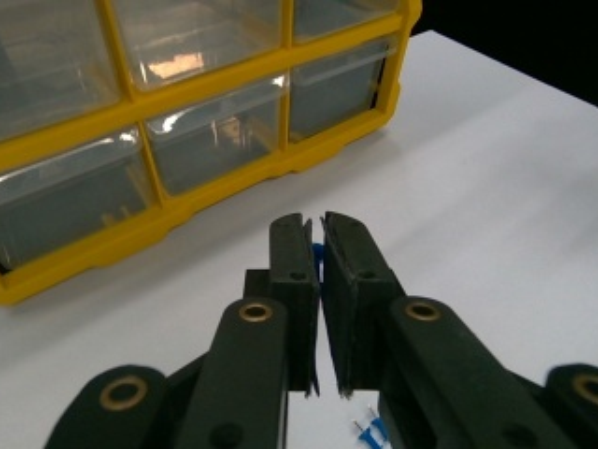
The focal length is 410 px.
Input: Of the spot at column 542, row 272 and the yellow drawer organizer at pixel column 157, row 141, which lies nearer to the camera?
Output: the yellow drawer organizer at pixel column 157, row 141
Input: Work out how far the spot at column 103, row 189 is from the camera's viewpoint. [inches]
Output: 10.8 in
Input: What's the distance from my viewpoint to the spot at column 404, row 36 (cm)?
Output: 36.1 cm
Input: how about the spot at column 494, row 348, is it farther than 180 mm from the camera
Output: yes
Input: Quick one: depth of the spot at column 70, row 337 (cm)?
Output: 26.6 cm
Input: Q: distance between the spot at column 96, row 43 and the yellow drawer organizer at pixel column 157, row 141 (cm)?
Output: 7.0 cm
